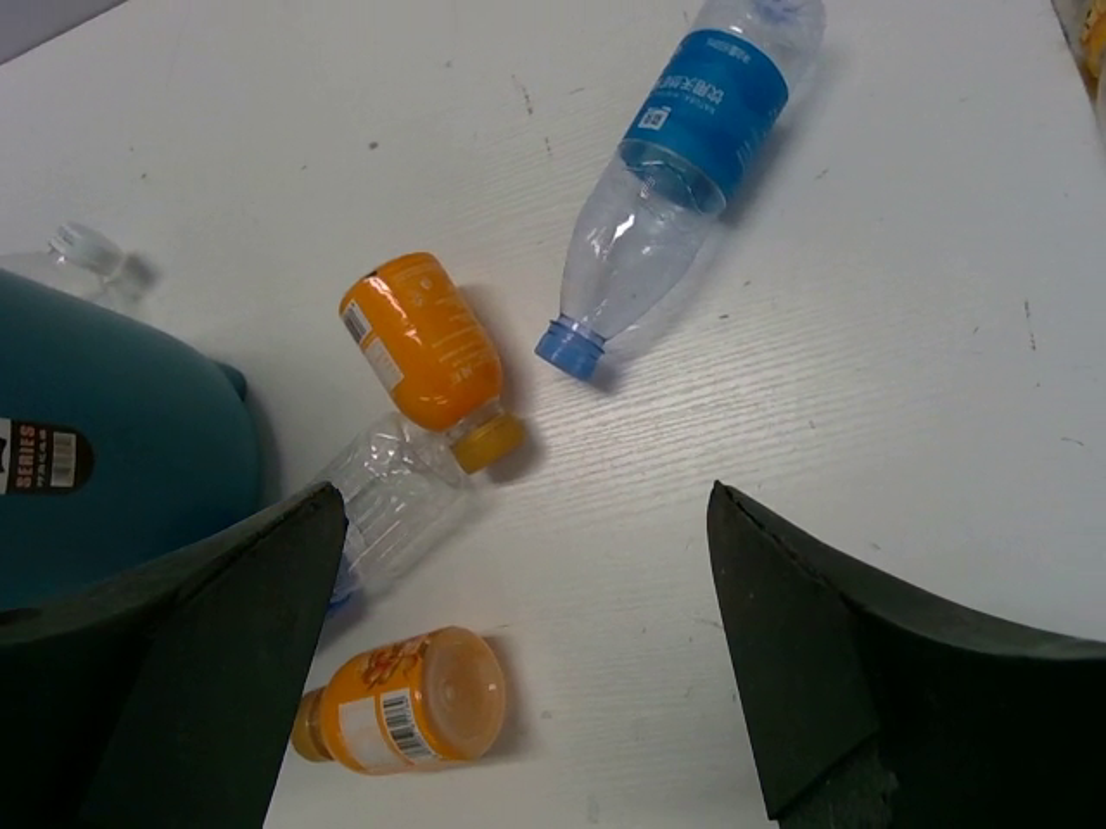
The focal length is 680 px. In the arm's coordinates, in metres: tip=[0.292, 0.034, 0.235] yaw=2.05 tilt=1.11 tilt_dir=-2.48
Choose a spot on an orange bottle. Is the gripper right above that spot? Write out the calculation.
Orange bottle: pixel (408, 318)
Spot straight below the gripper: (681, 532)
Gap right in the image ≈ -0.126 m
Gap up in the image ≈ 0.107 m
Image right, in the arm's axes = (cos(yaw), sin(yaw)) = (cos(2.05), sin(2.05)) = (-0.461, 0.887)
Image up, in the arm's axes = (-sin(yaw), cos(yaw)) = (-0.887, -0.461)
Move = gap right × image right + gap up × image up = -0.126 × (-0.461, 0.887) + 0.107 × (-0.887, -0.461) = (-0.037, -0.161) m
Target = tip + move = (0.292, 0.034) + (-0.037, -0.161) = (0.255, -0.127) m
Length of the move = √((-0.037)² + (-0.161)²) = 0.165 m
Lined up (within 0.02 m)? 0.165 ≥ 0.02, so no
